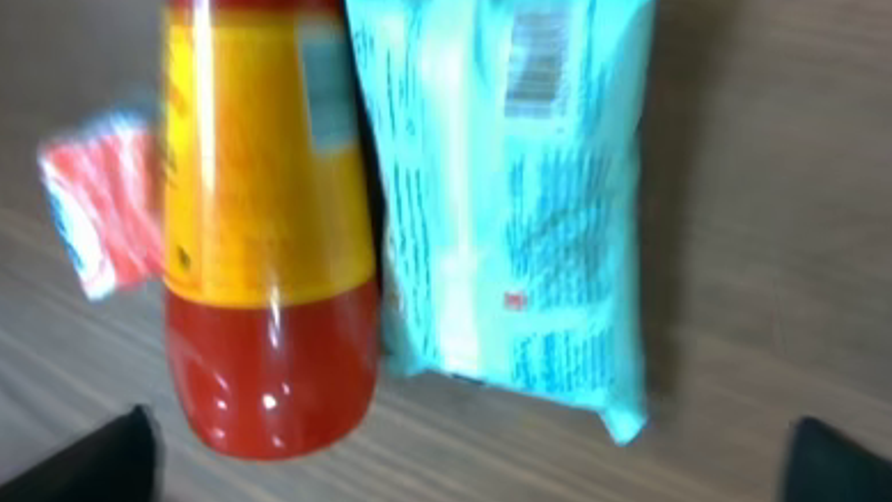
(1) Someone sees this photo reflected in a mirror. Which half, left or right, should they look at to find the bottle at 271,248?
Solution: right
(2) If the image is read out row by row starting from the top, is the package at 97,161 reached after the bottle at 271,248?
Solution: no
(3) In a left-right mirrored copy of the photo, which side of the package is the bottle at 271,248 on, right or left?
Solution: left
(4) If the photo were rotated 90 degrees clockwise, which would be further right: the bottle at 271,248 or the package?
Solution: the package
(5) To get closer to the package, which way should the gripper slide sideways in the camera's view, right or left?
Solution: left
